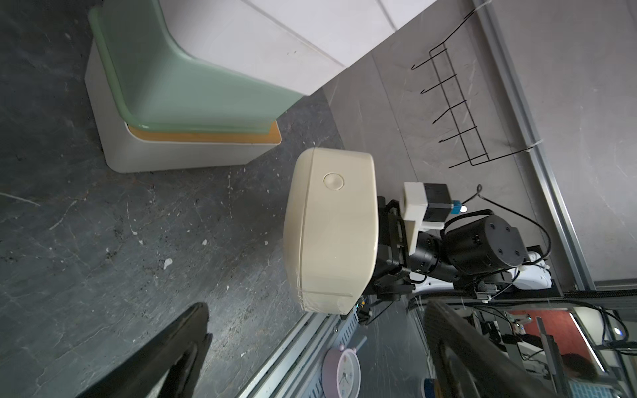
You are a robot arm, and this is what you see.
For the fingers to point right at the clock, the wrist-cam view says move down.
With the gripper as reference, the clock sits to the right.
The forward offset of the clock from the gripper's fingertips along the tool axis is 7 in.
